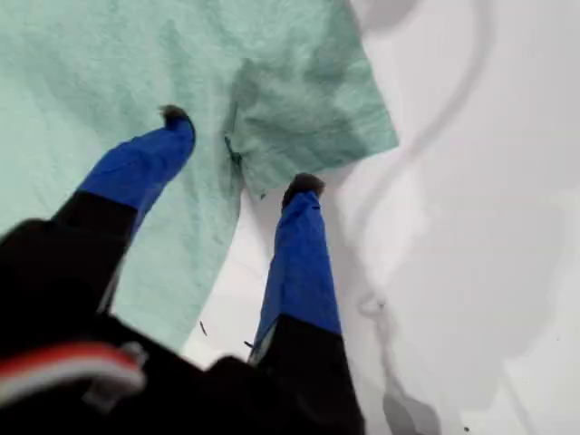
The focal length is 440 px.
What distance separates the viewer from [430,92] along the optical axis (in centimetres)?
21.4

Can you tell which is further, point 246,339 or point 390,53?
point 246,339

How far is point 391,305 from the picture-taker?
262mm

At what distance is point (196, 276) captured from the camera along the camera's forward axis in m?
0.300

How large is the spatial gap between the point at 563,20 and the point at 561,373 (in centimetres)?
18.3

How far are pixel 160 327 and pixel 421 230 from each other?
0.200 metres

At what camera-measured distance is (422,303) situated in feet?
0.838

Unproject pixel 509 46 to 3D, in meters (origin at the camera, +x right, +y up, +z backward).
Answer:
(0.098, 0.075, -0.197)

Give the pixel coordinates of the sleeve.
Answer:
(313, 109)

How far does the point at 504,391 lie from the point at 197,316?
0.656 ft

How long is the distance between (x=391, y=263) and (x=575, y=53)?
0.131 m

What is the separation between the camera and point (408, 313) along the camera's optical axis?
0.260 metres

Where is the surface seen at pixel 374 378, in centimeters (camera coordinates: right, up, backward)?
(5.5, -10.2, -28.3)

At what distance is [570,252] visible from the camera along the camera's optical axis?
22.2 centimetres

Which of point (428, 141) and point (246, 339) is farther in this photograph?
point (246, 339)

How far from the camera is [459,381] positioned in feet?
0.875

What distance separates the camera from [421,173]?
230mm
